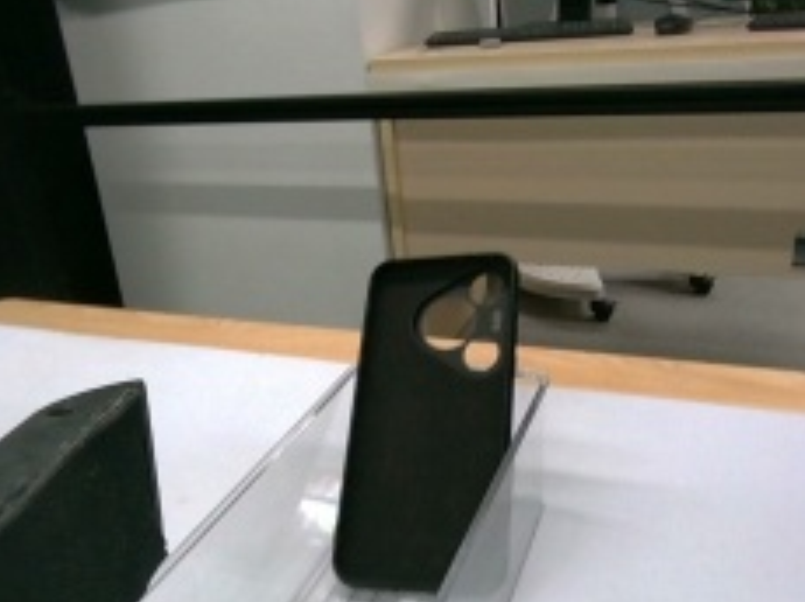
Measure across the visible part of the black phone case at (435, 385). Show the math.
Actual size: about 16.6 cm
Opposite edges: (408, 589), (453, 256)
Size in the image = sqrt((453 - 408)^2 + (589 - 256)^2) = 336 px
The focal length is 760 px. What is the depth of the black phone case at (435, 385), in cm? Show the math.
Depth = focal length * actual size / size in the image = 760 * 16.6 / 336 = 37.5 cm
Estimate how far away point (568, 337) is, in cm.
200.6
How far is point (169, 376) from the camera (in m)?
0.56
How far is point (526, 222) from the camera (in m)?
1.56
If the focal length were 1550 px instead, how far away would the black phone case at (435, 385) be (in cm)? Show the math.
Depth = focal length * actual size / size in the image = 1550 * 16.6 / 336 = 76.6 cm
